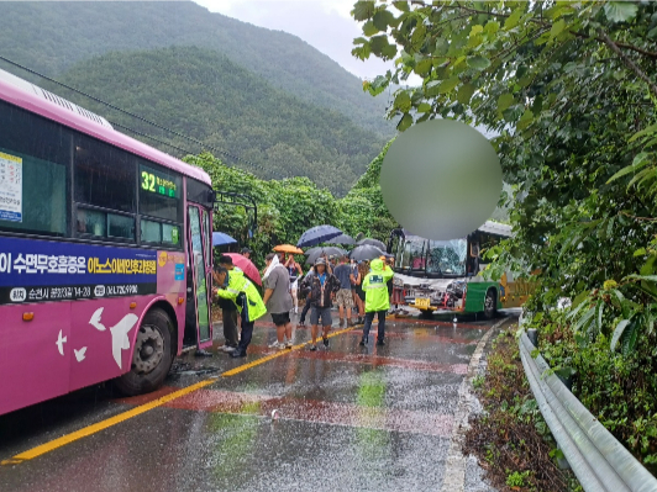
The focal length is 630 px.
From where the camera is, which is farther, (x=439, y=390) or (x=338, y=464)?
(x=439, y=390)

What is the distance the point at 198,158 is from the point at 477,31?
17.3 metres

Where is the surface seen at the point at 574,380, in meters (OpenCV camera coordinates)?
(1.66, 0.91, 4.18)

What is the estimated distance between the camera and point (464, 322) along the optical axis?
16.6 metres

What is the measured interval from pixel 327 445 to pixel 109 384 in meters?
3.37

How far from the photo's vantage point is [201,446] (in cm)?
517

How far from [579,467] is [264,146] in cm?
5715

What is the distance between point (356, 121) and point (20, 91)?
6808 cm

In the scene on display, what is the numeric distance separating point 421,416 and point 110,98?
57866 millimetres

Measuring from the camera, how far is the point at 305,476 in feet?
14.7

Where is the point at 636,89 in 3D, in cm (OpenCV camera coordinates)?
(156, -79, 313)

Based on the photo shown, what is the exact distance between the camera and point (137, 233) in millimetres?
6887

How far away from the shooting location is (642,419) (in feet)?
11.8

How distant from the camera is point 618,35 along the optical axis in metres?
3.37

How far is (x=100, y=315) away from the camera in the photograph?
6.12 m

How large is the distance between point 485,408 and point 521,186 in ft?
11.0

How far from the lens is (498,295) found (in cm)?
1822

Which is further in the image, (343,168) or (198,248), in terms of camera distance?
(343,168)

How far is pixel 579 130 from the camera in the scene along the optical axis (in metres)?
3.54

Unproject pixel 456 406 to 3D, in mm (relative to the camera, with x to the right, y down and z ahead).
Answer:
(1374, 1724, 6701)

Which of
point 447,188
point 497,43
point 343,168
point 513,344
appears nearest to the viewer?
point 447,188

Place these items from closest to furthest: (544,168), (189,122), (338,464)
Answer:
(544,168), (338,464), (189,122)

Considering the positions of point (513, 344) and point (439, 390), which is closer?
point (439, 390)
